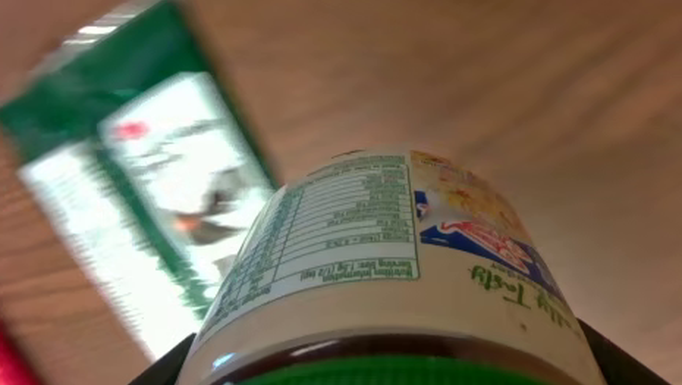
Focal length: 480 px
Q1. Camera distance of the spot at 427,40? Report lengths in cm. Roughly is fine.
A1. around 24 cm

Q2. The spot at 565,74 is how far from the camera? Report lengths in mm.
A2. around 229 mm

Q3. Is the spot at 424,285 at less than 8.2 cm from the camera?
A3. yep

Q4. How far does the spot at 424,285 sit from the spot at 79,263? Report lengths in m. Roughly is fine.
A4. around 0.31 m

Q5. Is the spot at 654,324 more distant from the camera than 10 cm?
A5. yep

